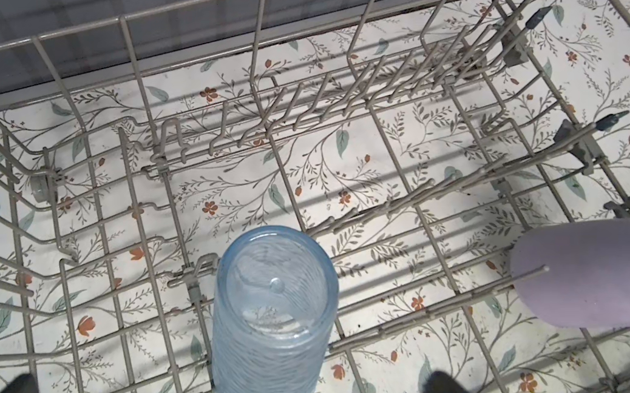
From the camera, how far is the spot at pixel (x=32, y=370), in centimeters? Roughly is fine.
~26 cm
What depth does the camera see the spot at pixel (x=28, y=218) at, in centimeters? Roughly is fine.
~35 cm
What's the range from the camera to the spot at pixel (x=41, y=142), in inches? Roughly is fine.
~15 in
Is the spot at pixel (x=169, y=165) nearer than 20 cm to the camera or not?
No
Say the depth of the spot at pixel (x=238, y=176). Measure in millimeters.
~416 mm
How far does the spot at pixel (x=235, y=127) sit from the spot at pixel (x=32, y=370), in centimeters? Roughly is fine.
~28 cm
